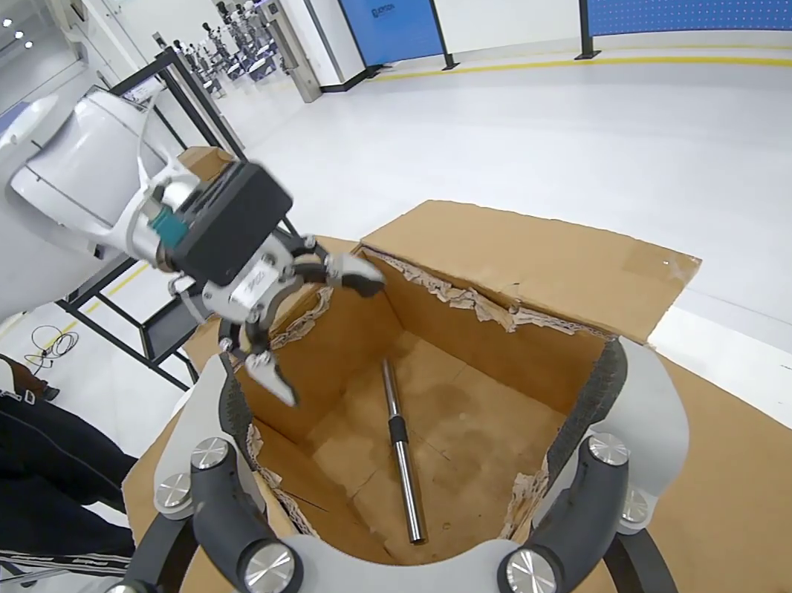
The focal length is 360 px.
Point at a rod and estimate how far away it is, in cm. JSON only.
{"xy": [395, 421], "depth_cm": 40.8}
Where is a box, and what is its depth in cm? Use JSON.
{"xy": [495, 315], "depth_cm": 31.3}
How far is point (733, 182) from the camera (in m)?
1.250
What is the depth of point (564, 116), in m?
1.964
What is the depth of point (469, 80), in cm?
283.4
